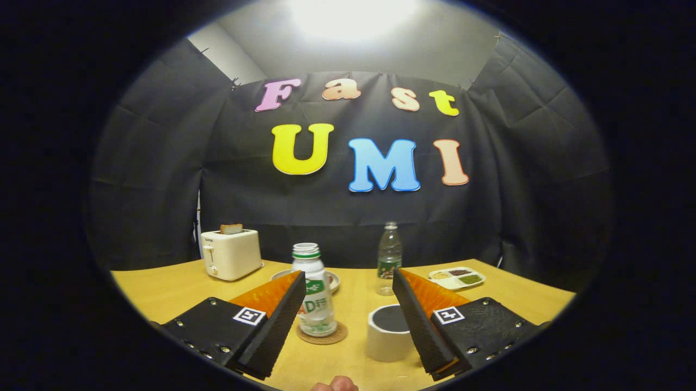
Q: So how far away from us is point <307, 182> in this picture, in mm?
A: 828 millimetres
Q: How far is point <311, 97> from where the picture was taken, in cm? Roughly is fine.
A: 89 centimetres
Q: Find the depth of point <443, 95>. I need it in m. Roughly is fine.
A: 0.90 metres
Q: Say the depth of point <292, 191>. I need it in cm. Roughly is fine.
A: 81 centimetres
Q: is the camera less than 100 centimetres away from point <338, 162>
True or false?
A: true
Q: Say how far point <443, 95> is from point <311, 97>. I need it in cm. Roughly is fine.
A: 88 centimetres
